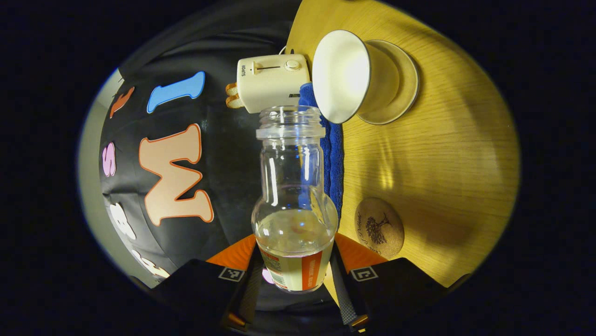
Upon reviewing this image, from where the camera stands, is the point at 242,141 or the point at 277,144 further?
the point at 242,141

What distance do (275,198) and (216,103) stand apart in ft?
1.643

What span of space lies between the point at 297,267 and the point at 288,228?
0.125 ft

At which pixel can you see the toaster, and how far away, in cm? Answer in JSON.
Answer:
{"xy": [272, 84], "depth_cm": 23.2}

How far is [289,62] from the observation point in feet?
0.709

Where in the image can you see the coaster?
[379,227]

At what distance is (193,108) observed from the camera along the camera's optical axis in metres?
0.384

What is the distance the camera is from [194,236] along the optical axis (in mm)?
413

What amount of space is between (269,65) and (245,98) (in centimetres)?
9.3

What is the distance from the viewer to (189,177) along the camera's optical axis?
0.402 m

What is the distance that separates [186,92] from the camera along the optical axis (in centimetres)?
36.1

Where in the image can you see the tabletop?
(442, 163)

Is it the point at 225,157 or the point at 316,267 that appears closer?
the point at 316,267

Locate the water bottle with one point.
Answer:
(294, 200)

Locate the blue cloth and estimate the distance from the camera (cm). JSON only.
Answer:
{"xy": [331, 154], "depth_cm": 21.8}

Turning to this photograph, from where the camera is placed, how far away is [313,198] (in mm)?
87

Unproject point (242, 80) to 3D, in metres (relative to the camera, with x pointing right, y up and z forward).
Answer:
(-0.103, 0.190, 0.216)

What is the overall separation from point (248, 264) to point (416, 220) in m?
0.151

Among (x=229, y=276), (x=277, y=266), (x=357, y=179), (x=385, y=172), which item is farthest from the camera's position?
(x=357, y=179)

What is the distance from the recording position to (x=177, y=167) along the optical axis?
15.17 inches

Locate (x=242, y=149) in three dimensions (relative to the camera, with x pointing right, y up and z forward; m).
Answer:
(-0.175, 0.078, 0.448)

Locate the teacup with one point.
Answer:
(347,77)

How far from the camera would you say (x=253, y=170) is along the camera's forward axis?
0.462 m
